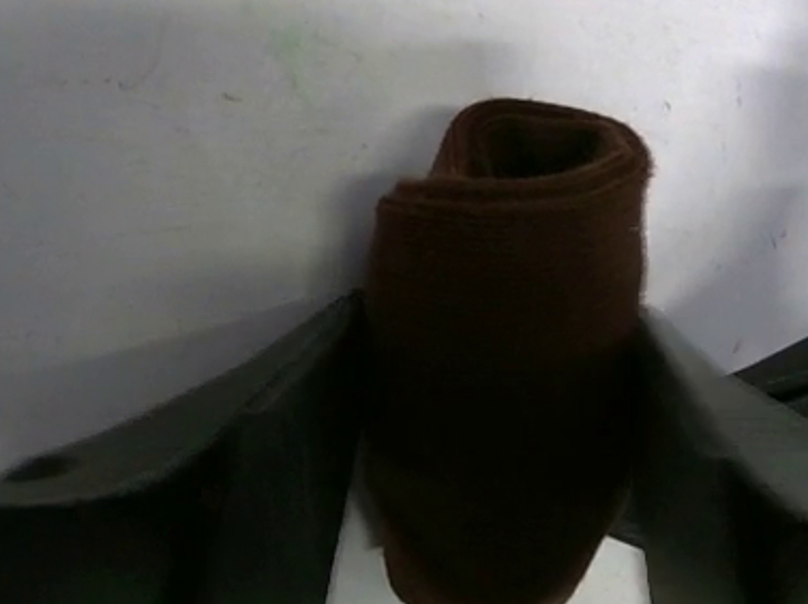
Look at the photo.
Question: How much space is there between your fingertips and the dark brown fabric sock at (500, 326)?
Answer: Around 2.5 centimeters.

